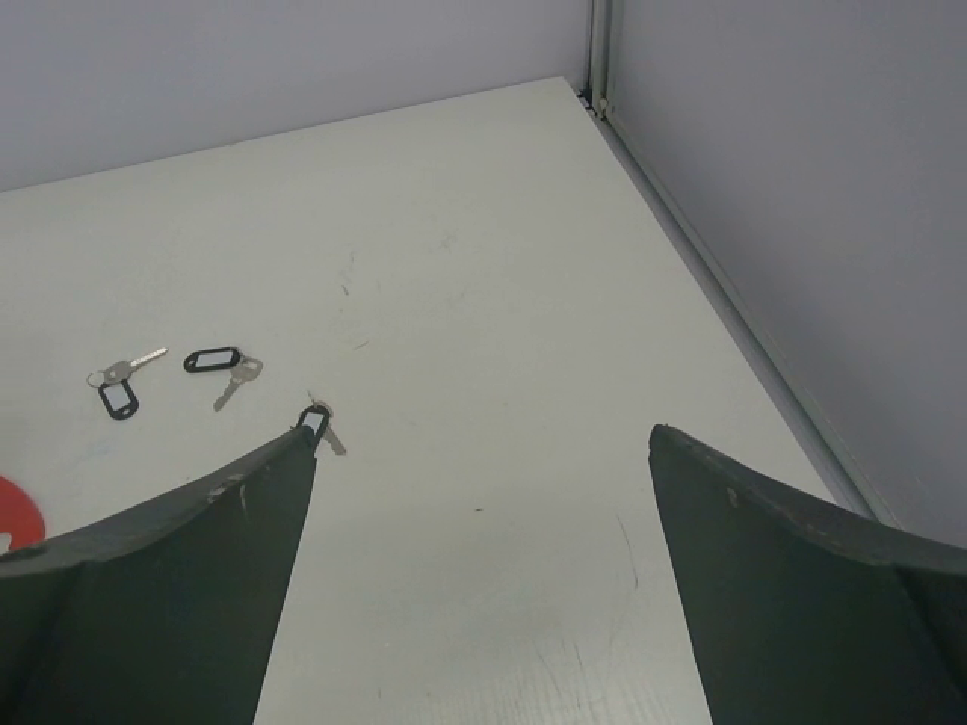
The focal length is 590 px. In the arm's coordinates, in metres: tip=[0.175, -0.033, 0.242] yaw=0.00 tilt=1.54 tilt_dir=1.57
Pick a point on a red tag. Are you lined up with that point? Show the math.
Red tag: pixel (21, 520)
Where the gripper would land, going straight down: (519, 650)
Gap right in the picture ≈ -0.349 m
Gap up in the picture ≈ 0.090 m
Picture right, in the arm's axes = (cos(yaw), sin(yaw)) = (cos(0.00), sin(0.00)) = (1.000, 0.000)
Picture up, in the arm's axes = (-sin(yaw), cos(yaw)) = (0.000, 1.000)
Move = gap right × picture right + gap up × picture up = -0.349 × (1.000, 0.000) + 0.090 × (0.000, 1.000) = (-0.349, 0.090) m
Goal = tip + move = (0.175, -0.033) + (-0.349, 0.090) = (-0.174, 0.057) m
Distance to move = √((-0.349)² + 0.090²) = 0.360 m
Lined up (within 0.02 m)? 0.360 ≥ 0.02, so no
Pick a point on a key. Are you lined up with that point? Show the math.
Key: pixel (247, 370)
Where the gripper would land, going straight down: (519, 650)
Gap right in the picture ≈ -0.213 m
Gap up in the picture ≈ 0.212 m
Picture right, in the arm's axes = (cos(yaw), sin(yaw)) = (cos(0.00), sin(0.00)) = (1.000, 0.000)
Picture up, in the arm's axes = (-sin(yaw), cos(yaw)) = (0.000, 1.000)
Move = gap right × picture right + gap up × picture up = -0.213 × (1.000, 0.000) + 0.212 × (0.000, 1.000) = (-0.213, 0.212) m
Goal = tip + move = (0.175, -0.033) + (-0.213, 0.212) = (-0.038, 0.179) m
Distance to move = √((-0.213)² + 0.212²) = 0.301 m
Lined up (within 0.02 m)? 0.301 ≥ 0.02, so no
